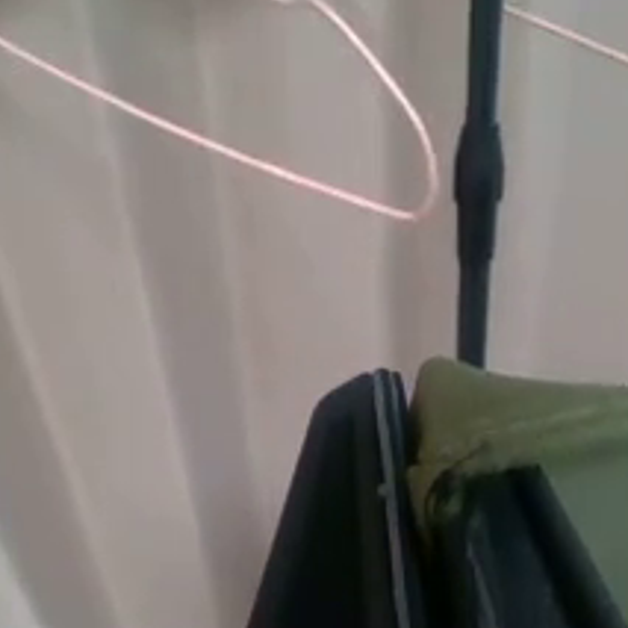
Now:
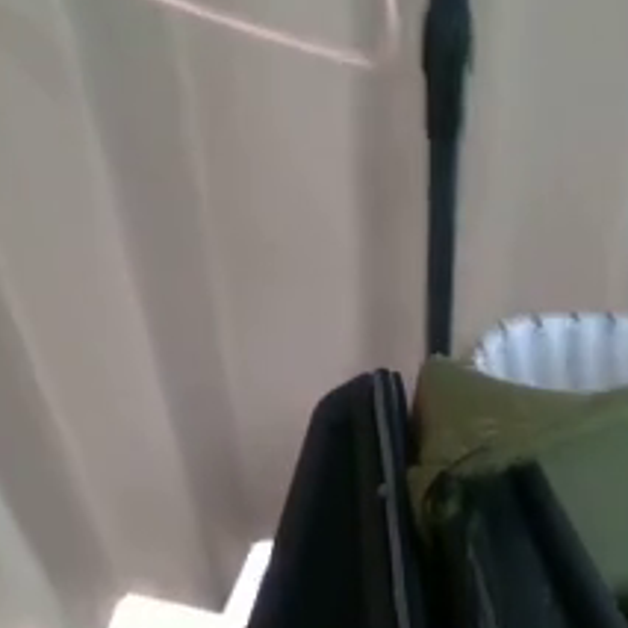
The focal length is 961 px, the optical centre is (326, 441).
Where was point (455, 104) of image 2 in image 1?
[487, 230]
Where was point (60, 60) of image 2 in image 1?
[104, 182]
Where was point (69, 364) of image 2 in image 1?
[99, 467]
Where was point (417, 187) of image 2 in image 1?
[445, 299]
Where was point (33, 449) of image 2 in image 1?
[60, 550]
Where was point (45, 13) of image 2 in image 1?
[92, 138]
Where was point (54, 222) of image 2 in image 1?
[91, 332]
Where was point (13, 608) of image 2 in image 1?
out of view
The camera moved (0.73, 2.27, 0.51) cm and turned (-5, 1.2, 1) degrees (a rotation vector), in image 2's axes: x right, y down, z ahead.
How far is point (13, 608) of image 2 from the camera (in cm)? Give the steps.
In image 1: out of view, so can't triangulate
Estimated depth ≈ 108.1 cm
